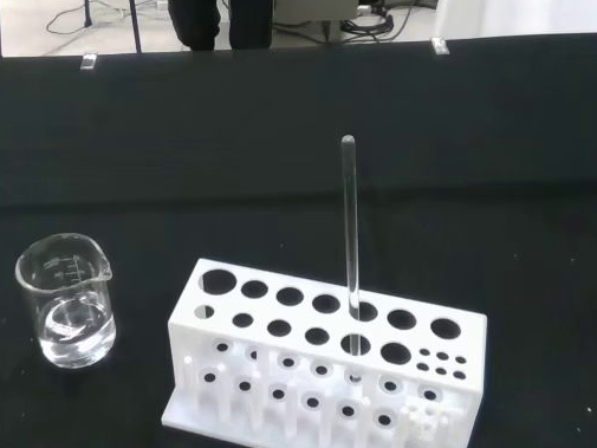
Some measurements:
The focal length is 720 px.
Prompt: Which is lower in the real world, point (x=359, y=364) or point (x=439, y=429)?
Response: point (x=439, y=429)

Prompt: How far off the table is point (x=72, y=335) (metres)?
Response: 0.037 meters

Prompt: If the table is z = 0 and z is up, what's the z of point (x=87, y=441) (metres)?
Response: 0.000 meters

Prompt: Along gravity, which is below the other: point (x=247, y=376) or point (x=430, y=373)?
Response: point (x=247, y=376)

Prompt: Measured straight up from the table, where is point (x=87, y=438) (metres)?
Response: 0.000 meters

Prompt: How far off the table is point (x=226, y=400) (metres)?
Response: 0.030 meters

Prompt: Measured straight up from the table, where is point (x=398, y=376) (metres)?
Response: 0.083 meters

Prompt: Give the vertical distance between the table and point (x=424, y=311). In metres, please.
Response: 0.087 meters

